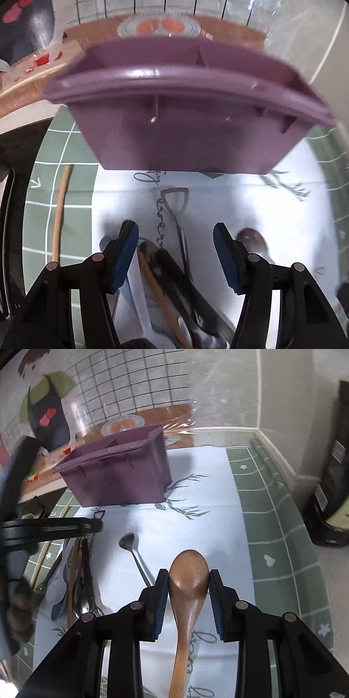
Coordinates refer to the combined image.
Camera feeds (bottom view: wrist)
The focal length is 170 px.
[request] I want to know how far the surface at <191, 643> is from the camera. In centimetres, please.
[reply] 12.6 centimetres
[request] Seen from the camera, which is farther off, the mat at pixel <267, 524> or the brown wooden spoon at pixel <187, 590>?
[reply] the mat
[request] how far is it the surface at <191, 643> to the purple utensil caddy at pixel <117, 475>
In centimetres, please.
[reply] 23.0 centimetres
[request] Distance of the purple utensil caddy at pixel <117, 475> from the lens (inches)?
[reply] 8.8 inches
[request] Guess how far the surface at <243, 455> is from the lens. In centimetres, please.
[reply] 30.6 centimetres
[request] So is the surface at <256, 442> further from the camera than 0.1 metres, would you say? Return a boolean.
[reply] true
